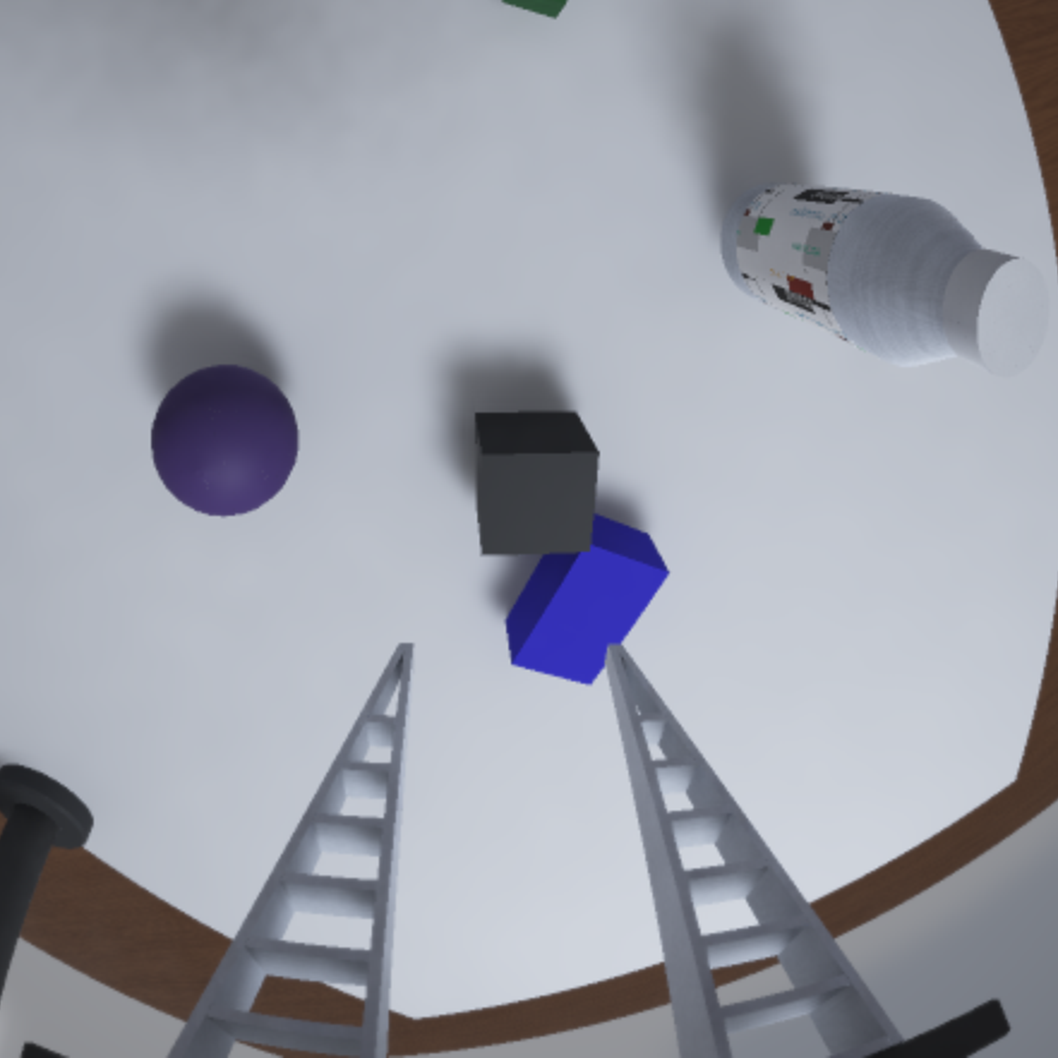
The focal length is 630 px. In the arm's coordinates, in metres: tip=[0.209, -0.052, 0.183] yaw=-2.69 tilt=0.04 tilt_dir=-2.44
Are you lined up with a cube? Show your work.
Cube: at (533, 483)
Going straight down, the gripper lands at: (472, 389)
Gap right in the picture: about 0.021 m
Gap up in the picture: about -0.021 m
Picture right, in the arm's axes = (cos(yaw), sin(yaw)) = (cos(-2.69), sin(-2.69)) = (-0.900, -0.436)
Picture up, in the arm's axes = (-sin(yaw), cos(yaw)) = (0.436, -0.900)
Move = gap right * picture right + gap up * picture up = 0.021 * (-0.900, -0.436) + (-0.021) * (0.436, -0.900) = (-0.028, 0.010) m
Target = tip + move = (0.209, -0.052) + (-0.028, 0.010) = (0.181, -0.042) m
Length of the move = sqrt((-0.028)^2 + 0.010^2) = 0.030 m
Lined up (within 0.02 m)? 0.030 >= 0.02, so no
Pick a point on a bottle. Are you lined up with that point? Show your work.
Bottle: at (886, 274)
Going straight down, the gripper lands at: (472, 389)
Gap right in the picture: about 0.102 m
Gap up in the picture: about 0.070 m
Picture right, in the arm's axes = (cos(yaw), sin(yaw)) = (cos(-2.69), sin(-2.69)) = (-0.900, -0.436)
Picture up, in the arm's axes = (-sin(yaw), cos(yaw)) = (0.436, -0.900)
Move = gap right * picture right + gap up * picture up = 0.102 * (-0.900, -0.436) + 0.070 * (0.436, -0.900) = (-0.061, -0.107) m
Target = tip + move = (0.209, -0.052) + (-0.061, -0.107) = (0.148, -0.159) m
Length of the move = sqrt((-0.061)^2 + (-0.107)^2) = 0.123 m
Lined up (within 0.02 m)? 0.123 >= 0.02, so no
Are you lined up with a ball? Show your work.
Ball: at (224, 440)
Going straight down, the gripper lands at: (472, 389)
Gap right in the picture: about -0.085 m
Gap up in the picture: about 0.000 m
Picture right, in the arm's axes = (cos(yaw), sin(yaw)) = (cos(-2.69), sin(-2.69)) = (-0.900, -0.436)
Picture up, in the arm's axes = (-sin(yaw), cos(yaw)) = (0.436, -0.900)
Move = gap right * picture right + gap up * picture up = -0.085 * (-0.900, -0.436) + 0.000 * (0.436, -0.900) = (0.077, 0.037) m
Target = tip + move = (0.209, -0.052) + (0.077, 0.037) = (0.286, -0.015) m
Length of the move = sqrt(0.077^2 + 0.037^2) = 0.085 m
Lined up (within 0.02 m)? 0.085 >= 0.02, so no
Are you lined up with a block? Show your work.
Block: at (584, 603)
Going straight down, the gripper lands at: (472, 389)
Gap right in the picture: about 0.048 m
Gap up in the picture: about -0.083 m
Picture right, in the arm's axes = (cos(yaw), sin(yaw)) = (cos(-2.69), sin(-2.69)) = (-0.900, -0.436)
Picture up, in the arm's axes = (-sin(yaw), cos(yaw)) = (0.436, -0.900)
Move = gap right * picture right + gap up * picture up = 0.048 * (-0.900, -0.436) + (-0.083) * (0.436, -0.900) = (-0.079, 0.054) m
Target = tip + move = (0.209, -0.052) + (-0.079, 0.054) = (0.130, 0.002) m
Length of the move = sqrt((-0.079)^2 + 0.054^2) = 0.096 m
Lined up (within 0.02 m)? 0.096 >= 0.02, so no
